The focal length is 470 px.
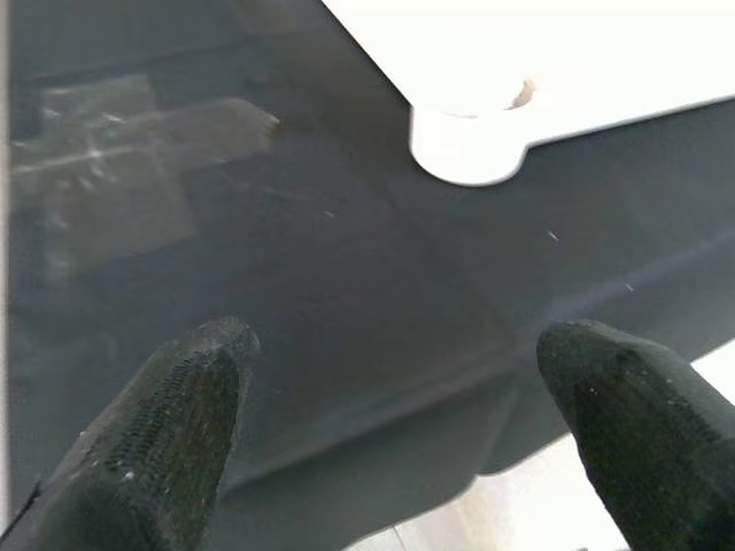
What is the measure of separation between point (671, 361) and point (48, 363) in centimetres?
18.7

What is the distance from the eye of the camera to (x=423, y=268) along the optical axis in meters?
0.202

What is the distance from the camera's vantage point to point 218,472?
0.256 ft

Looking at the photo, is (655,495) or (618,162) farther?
(618,162)

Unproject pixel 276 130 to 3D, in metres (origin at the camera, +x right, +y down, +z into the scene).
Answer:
(-0.051, -0.078, 0.256)

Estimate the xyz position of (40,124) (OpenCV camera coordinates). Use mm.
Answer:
(-180, -81, 254)

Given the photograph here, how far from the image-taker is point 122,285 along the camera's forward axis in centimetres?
18.9

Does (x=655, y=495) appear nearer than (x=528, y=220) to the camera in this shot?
Yes

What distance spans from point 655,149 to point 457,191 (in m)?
0.123

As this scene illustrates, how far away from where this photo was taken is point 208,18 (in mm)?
338

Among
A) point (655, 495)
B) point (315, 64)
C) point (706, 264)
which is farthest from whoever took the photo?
point (315, 64)

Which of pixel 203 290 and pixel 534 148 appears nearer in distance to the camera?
pixel 203 290

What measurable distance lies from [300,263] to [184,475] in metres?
0.137

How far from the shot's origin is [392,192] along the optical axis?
23.0 cm

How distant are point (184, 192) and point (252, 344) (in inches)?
5.81

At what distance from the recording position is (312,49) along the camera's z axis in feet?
1.031

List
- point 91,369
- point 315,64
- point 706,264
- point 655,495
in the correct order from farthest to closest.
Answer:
point 315,64 → point 706,264 → point 91,369 → point 655,495

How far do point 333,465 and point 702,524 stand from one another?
0.394 feet

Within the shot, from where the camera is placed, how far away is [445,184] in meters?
0.235

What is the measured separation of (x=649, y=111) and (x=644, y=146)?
0.087 ft

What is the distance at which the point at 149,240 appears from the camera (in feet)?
0.670

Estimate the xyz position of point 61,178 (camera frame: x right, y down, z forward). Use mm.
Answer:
(-151, -46, 228)

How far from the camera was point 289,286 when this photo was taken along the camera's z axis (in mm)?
191
